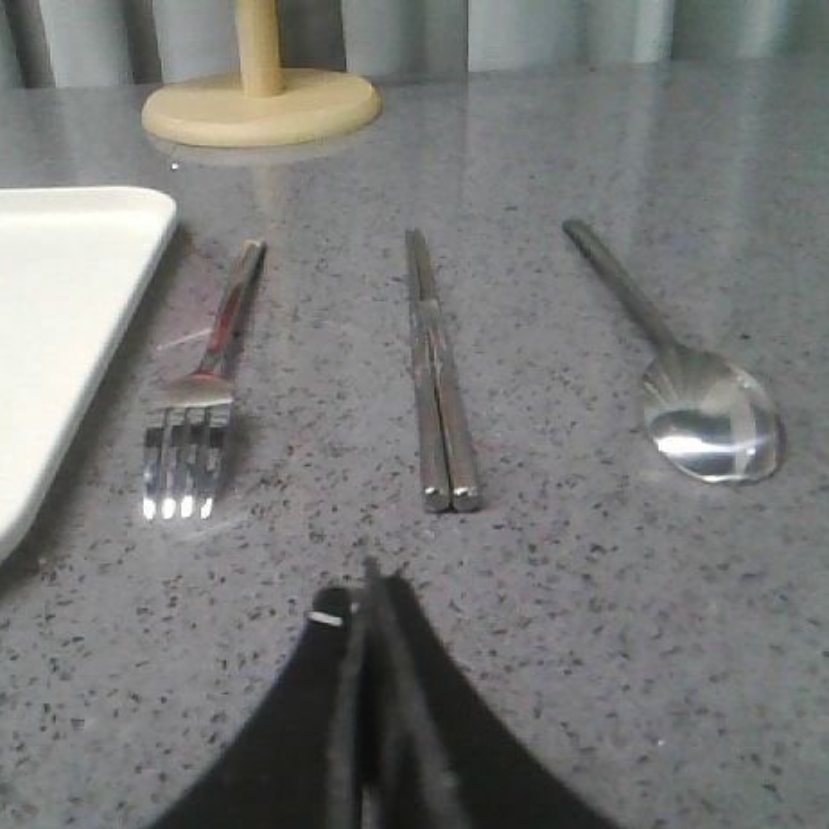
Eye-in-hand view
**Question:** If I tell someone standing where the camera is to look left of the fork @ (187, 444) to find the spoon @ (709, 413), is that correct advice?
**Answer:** no

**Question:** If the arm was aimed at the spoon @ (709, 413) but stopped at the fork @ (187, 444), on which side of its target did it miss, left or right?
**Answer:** left

